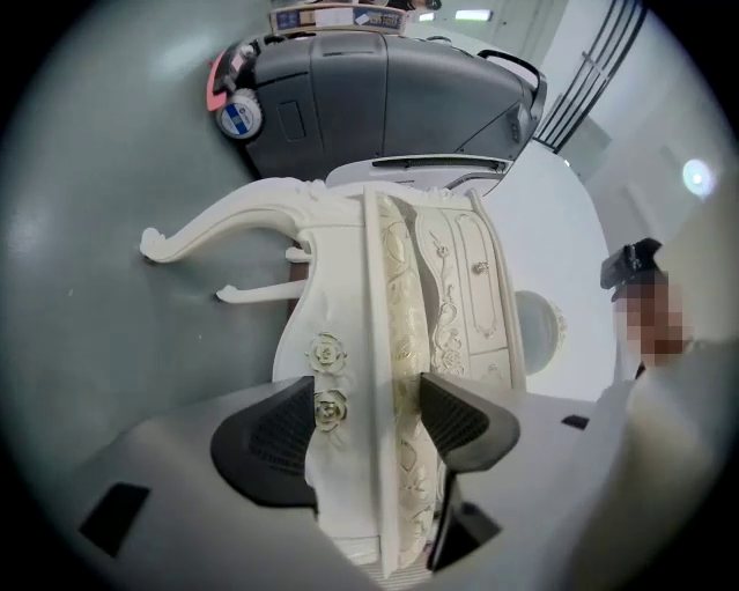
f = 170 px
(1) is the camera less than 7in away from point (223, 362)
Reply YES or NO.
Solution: NO
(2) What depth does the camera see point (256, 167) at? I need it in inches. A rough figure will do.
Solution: Approx. 17in
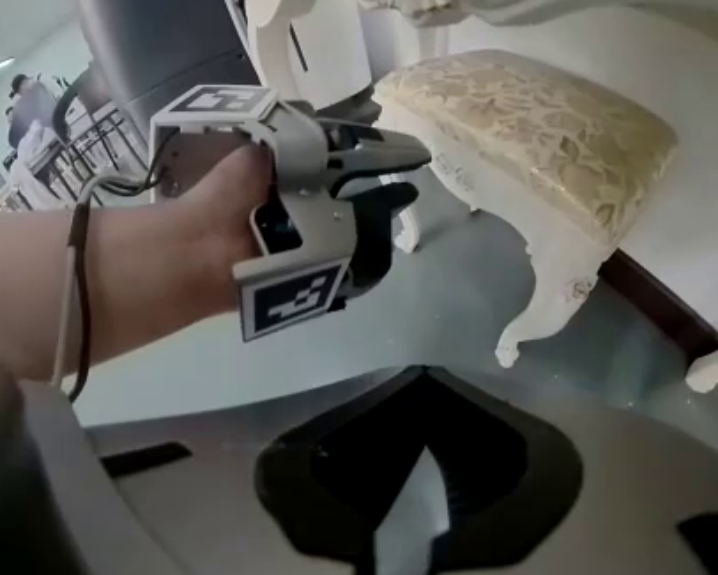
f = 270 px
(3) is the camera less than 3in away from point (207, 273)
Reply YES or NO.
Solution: NO
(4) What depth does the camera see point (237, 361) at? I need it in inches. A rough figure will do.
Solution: Approx. 25in
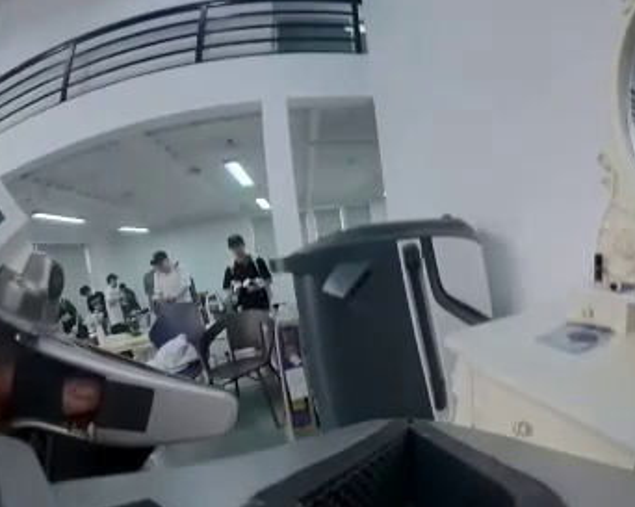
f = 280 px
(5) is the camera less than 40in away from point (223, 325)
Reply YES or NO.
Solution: NO
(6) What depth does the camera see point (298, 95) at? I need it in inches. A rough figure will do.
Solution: Approx. 93in
